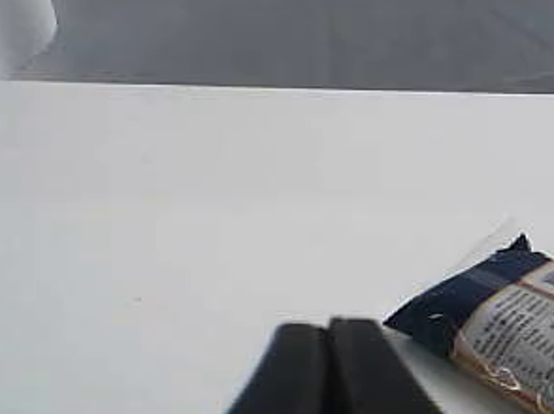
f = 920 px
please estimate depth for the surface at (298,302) Roughly 45.3 cm from the viewpoint.
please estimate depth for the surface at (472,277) Roughly 40.9 cm from the viewpoint.
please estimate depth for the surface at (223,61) Roughly 99.9 cm from the viewpoint.
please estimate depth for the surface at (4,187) Roughly 56.6 cm from the viewpoint.
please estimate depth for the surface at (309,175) Roughly 55.9 cm from the viewpoint.
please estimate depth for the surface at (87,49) Roughly 99.0 cm from the viewpoint.
